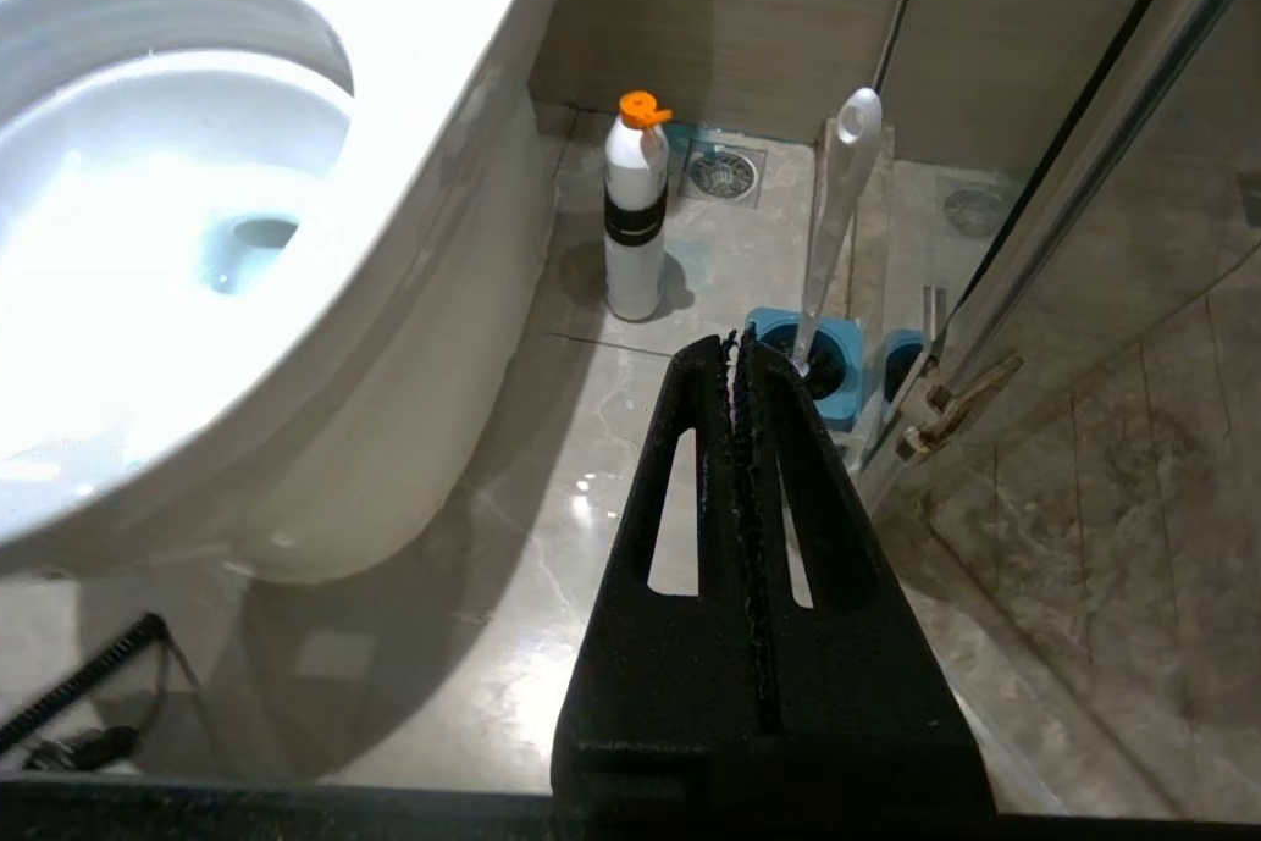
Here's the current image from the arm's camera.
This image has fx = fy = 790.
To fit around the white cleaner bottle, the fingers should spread 2 inches.
